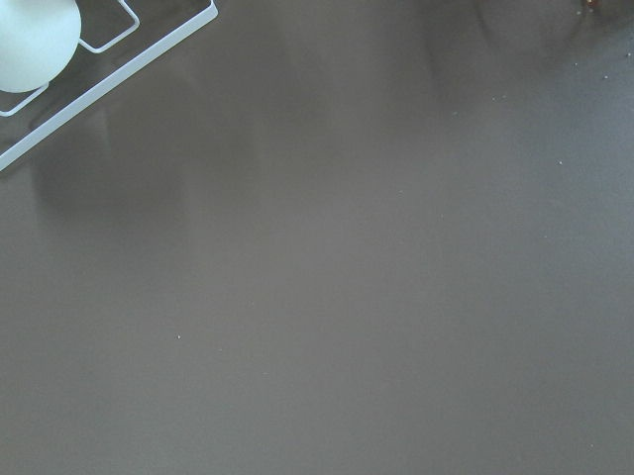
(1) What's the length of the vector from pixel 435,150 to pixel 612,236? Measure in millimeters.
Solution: 144
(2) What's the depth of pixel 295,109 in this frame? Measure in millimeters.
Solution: 365
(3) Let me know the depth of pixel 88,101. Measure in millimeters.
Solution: 374
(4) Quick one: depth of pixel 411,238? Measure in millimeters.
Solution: 350
